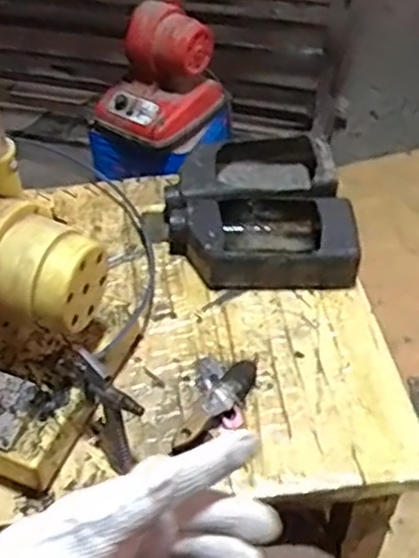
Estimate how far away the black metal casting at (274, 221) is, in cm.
84.5
